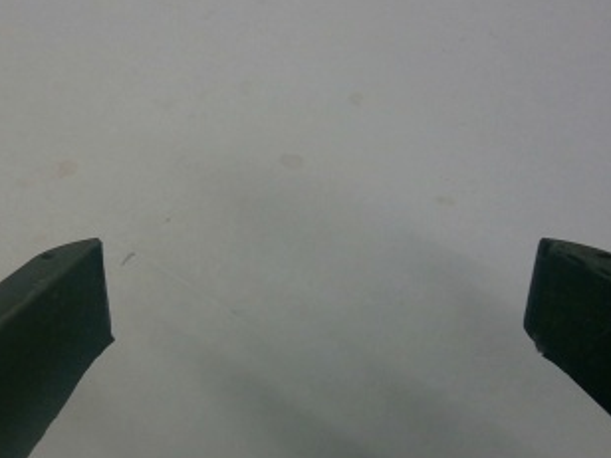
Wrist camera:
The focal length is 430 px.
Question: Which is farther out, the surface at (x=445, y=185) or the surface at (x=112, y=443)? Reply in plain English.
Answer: the surface at (x=445, y=185)

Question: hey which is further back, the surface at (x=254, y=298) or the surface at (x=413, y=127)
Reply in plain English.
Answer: Looks like the surface at (x=413, y=127).

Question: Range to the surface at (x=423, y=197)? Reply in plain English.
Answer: Close to 162 mm.

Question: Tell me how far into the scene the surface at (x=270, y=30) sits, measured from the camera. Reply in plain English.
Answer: 207 mm or so.

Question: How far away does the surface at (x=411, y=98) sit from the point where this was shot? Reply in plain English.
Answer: I'd say 186 mm.

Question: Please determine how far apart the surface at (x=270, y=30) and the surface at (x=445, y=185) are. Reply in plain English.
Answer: Estimated: 113 mm.

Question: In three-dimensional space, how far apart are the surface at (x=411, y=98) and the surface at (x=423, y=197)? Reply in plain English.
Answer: Somewhere around 50 mm.

